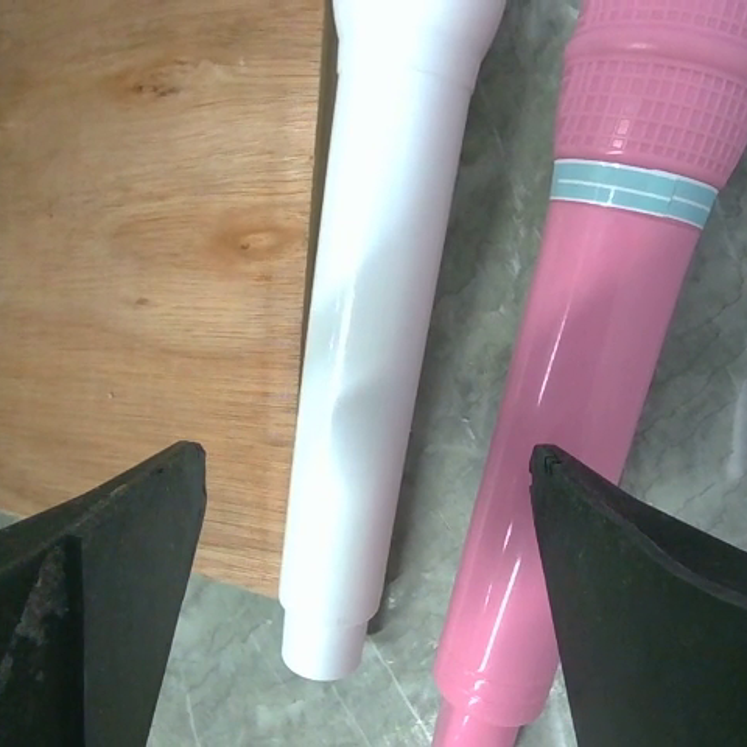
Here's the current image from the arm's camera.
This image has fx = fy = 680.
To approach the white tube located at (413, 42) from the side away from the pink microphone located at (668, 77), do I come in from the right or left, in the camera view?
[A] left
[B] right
A
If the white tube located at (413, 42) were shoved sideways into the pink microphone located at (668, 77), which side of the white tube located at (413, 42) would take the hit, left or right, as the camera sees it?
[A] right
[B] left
A
